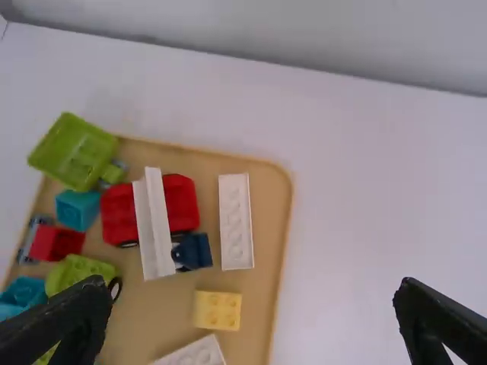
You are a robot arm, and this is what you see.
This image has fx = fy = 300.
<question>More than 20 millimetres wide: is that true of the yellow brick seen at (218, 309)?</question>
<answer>Yep.</answer>
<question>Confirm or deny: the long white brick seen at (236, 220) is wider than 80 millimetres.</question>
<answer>Nope.</answer>
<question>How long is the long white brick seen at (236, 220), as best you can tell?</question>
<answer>Approx. 96 millimetres.</answer>
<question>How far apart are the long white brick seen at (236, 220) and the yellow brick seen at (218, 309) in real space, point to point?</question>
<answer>Approx. 85 millimetres.</answer>
